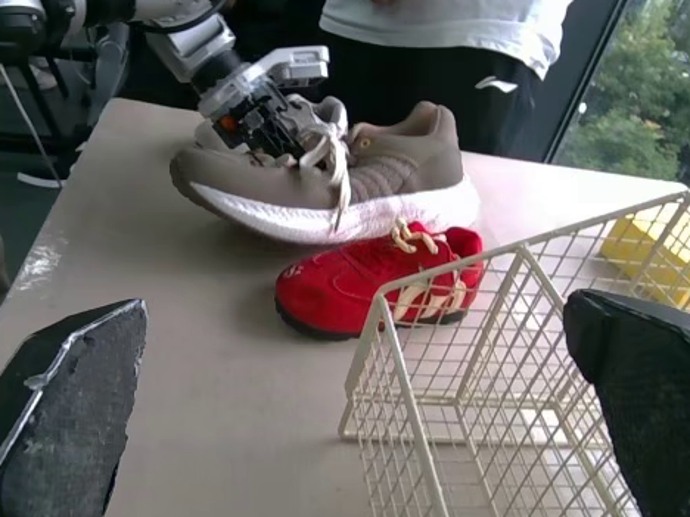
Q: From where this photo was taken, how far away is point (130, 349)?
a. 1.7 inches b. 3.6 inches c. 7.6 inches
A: b
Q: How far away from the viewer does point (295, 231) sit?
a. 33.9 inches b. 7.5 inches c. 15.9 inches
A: c
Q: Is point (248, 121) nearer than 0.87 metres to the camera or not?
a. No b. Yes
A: b
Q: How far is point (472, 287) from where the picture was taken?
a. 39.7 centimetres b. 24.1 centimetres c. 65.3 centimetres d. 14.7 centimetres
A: a
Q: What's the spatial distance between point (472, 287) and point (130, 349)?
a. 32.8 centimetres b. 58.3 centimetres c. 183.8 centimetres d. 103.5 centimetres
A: a
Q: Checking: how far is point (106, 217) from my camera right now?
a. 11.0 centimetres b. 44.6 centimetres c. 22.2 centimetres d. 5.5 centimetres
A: b
